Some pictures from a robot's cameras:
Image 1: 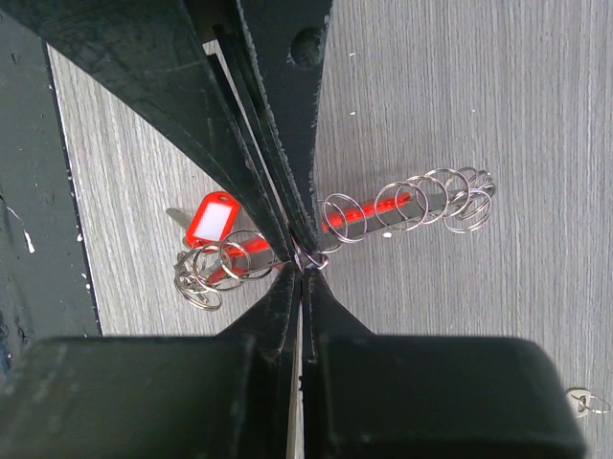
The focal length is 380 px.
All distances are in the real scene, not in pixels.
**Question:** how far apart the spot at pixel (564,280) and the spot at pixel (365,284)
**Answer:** 14 cm

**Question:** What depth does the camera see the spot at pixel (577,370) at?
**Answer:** 27 cm

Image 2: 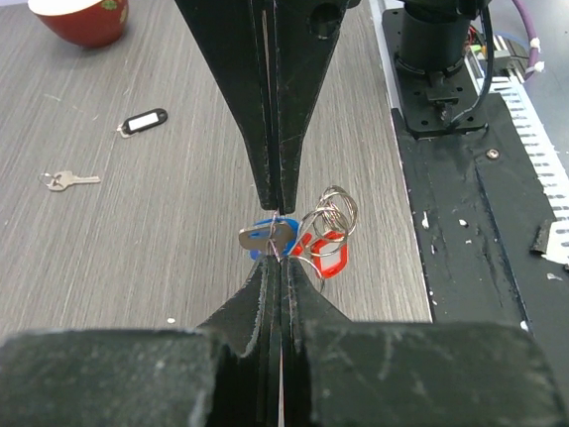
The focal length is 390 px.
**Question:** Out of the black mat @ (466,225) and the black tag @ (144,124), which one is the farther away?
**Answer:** the black tag

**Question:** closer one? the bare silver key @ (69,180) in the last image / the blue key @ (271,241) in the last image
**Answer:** the blue key

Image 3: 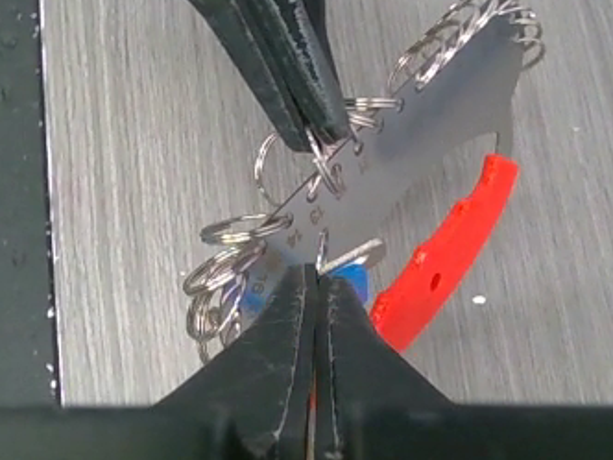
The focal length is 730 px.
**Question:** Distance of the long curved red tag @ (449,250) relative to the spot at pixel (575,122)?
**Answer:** 14 cm

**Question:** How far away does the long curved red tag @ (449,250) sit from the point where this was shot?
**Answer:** 25 cm

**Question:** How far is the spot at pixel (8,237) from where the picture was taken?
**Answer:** 33 cm

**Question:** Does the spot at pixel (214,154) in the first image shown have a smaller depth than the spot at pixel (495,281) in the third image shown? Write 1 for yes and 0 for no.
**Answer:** 1

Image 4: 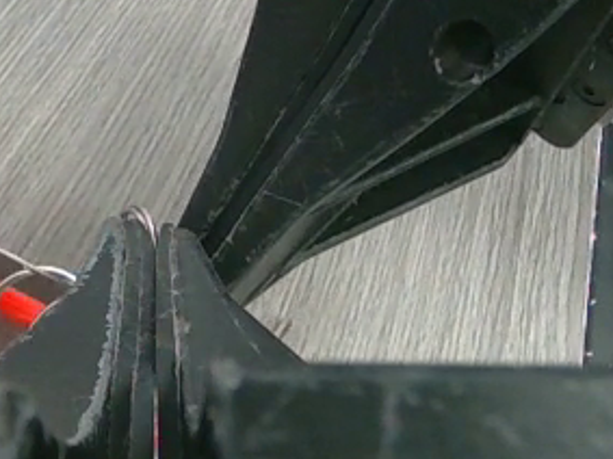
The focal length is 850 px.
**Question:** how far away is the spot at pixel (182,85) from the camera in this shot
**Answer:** 29 cm

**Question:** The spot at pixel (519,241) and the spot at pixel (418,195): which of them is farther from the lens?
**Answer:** the spot at pixel (519,241)

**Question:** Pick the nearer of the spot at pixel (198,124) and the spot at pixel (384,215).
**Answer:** the spot at pixel (384,215)

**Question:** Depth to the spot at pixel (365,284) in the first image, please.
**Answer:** 25 cm

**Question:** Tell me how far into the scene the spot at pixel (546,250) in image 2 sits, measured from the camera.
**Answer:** 28 cm

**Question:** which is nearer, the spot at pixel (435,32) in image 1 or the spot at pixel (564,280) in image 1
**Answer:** the spot at pixel (435,32) in image 1

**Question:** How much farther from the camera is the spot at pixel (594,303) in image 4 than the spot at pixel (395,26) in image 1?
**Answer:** 10 cm

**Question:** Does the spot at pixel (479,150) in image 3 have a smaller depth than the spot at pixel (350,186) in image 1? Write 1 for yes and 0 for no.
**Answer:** 0

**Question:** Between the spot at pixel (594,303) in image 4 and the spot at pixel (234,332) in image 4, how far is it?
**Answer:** 25 cm

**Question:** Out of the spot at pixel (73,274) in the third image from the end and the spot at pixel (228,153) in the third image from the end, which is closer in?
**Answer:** the spot at pixel (73,274) in the third image from the end

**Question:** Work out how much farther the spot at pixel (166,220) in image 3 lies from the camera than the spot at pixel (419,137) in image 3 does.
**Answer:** 12 cm

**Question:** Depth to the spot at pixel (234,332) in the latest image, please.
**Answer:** 10 cm

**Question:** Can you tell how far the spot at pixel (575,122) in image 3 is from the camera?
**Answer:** 34 cm

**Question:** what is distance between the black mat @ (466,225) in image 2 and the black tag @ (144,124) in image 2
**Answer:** 32 cm

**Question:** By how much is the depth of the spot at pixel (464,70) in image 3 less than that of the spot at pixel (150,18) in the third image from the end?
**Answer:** 31 cm

